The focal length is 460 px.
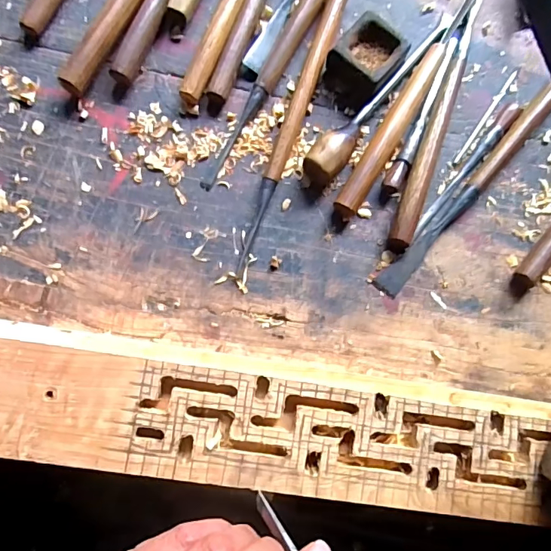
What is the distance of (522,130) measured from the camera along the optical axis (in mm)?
358

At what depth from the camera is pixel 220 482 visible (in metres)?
0.29

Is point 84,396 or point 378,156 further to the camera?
point 378,156

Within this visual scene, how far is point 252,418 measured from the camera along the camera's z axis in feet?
0.98

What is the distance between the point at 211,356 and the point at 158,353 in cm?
3.4

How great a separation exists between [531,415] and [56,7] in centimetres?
46.1

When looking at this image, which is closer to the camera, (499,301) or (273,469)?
(273,469)

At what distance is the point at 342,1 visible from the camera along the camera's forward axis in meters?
0.37

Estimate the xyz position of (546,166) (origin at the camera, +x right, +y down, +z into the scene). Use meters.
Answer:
(0.222, -0.089, 0.371)

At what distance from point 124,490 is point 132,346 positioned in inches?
7.88

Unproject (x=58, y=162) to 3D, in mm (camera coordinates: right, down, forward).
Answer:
(-159, -83, 352)

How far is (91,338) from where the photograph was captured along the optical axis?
308mm

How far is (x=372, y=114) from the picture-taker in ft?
1.21

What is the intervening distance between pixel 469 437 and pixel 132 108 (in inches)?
13.50

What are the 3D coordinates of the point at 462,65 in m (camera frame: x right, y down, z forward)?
(0.151, -0.169, 0.370)

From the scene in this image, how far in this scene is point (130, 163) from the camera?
1.165 ft

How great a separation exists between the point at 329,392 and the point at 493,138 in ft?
0.78

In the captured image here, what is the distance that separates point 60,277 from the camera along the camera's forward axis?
13.23 inches

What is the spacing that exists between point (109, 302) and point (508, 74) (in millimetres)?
367

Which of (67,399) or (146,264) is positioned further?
(146,264)

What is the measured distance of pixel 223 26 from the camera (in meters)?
0.36
